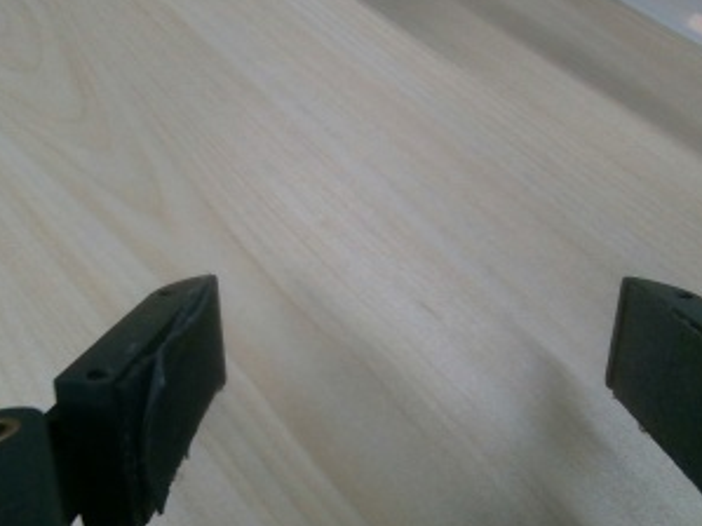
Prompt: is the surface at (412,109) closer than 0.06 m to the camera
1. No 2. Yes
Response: 1

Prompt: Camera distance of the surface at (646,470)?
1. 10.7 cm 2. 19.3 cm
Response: 1

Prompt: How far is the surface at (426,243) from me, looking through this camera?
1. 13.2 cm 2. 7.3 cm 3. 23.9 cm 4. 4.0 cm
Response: 1

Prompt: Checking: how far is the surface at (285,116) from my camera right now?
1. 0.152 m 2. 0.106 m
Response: 1

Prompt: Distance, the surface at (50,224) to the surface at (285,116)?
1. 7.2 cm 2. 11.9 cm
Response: 1

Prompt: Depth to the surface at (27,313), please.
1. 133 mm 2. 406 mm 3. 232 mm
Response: 1

